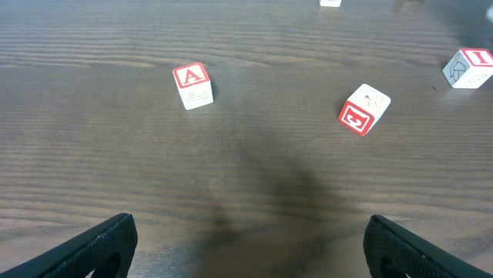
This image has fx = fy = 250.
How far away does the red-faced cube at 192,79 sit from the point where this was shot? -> About 23.5 centimetres.
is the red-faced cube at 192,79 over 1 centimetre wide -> Yes.
